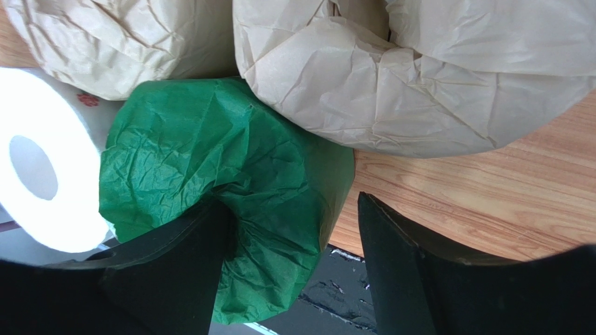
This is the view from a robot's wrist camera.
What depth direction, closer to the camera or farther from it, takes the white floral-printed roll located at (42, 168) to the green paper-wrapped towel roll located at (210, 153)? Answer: closer
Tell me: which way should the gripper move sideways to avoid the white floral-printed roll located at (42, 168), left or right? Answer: right
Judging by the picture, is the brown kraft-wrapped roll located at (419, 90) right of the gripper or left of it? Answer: right
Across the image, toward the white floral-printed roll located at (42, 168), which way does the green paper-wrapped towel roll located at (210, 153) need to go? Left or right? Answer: left
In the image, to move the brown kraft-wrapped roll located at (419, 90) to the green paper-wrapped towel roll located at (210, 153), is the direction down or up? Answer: down
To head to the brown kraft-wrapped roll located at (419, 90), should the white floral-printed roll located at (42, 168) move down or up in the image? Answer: up
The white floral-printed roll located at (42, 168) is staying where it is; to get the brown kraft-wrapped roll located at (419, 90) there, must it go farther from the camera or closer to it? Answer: farther
